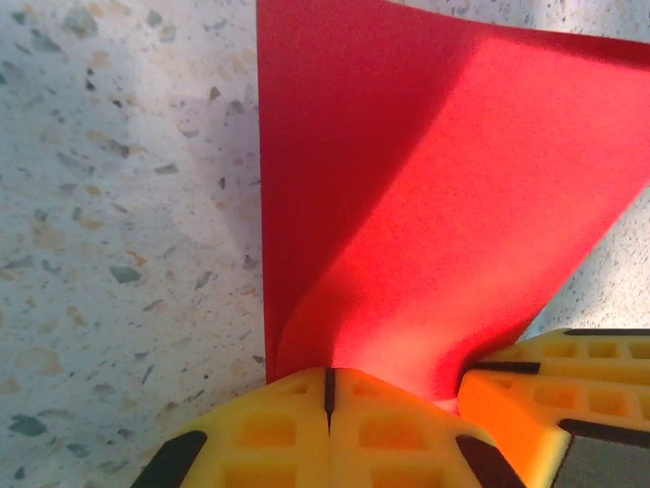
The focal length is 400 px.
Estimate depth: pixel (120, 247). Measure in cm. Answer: 6.0 cm.
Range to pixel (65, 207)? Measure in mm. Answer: 55 mm.
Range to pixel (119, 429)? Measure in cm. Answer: 6.8 cm.
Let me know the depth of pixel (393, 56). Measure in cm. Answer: 7.3 cm.
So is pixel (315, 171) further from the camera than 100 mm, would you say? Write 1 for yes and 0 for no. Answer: 0
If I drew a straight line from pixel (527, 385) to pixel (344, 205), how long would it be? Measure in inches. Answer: 3.2 in.
